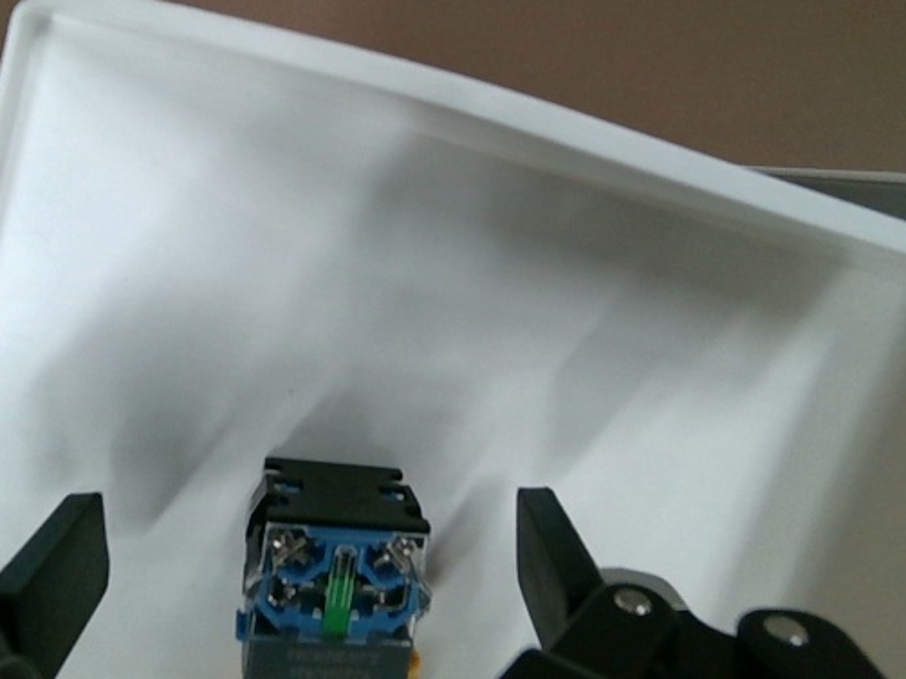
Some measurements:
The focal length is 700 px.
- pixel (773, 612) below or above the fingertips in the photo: below
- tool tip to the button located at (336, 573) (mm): 28
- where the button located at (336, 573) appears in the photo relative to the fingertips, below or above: below
